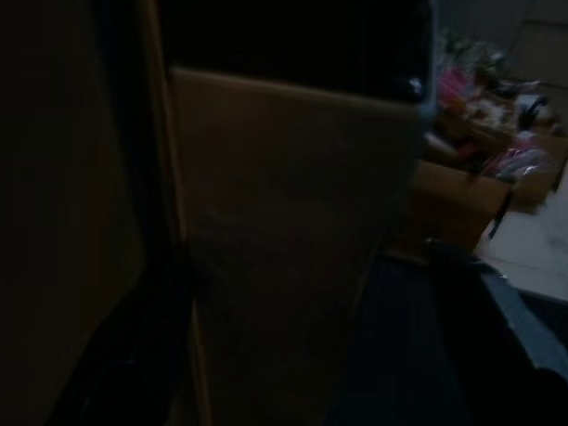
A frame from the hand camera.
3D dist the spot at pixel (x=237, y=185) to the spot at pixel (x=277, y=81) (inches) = 1.0
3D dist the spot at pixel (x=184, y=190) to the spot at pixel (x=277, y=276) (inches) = 1.3
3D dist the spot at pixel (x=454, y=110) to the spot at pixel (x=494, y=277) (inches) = 39.0
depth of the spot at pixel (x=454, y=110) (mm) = 947
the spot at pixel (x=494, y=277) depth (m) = 0.077
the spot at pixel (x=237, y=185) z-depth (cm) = 8.1
